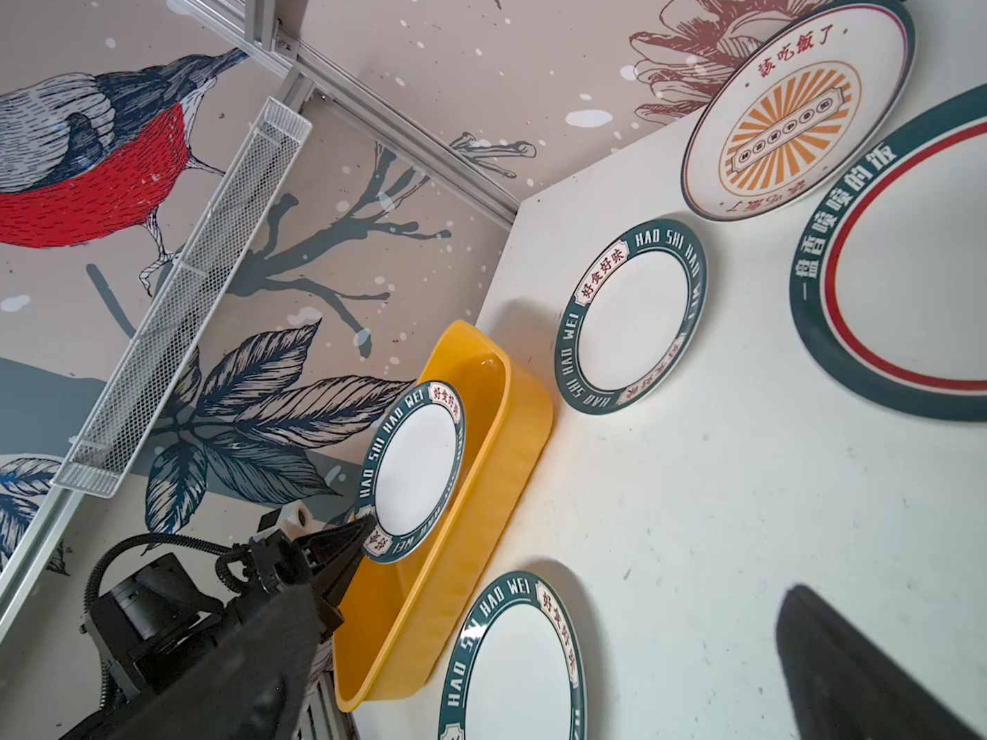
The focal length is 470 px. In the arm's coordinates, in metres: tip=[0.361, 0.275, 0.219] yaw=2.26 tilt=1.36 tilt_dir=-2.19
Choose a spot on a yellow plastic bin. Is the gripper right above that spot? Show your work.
Yellow plastic bin: at (510, 424)
Where the gripper would land: (925, 712)
Gap right in the image ~ -0.207 m
Gap up in the image ~ 0.211 m
Image right, in the arm's axes = (cos(yaw), sin(yaw)) = (cos(2.26), sin(2.26)) = (-0.636, 0.772)
Image up, in the arm's axes = (-sin(yaw), cos(yaw)) = (-0.772, -0.636)
Move = gap right * image right + gap up * image up = -0.207 * (-0.636, 0.772) + 0.211 * (-0.772, -0.636) = (-0.031, -0.294) m
New position = tip + move = (0.361, 0.275) + (-0.031, -0.294) = (0.330, -0.019) m
Length of the move = sqrt((-0.031)**2 + (-0.294)**2) = 0.296 m
Lined up (within 0.02 m)? 0.296 >= 0.02, so no
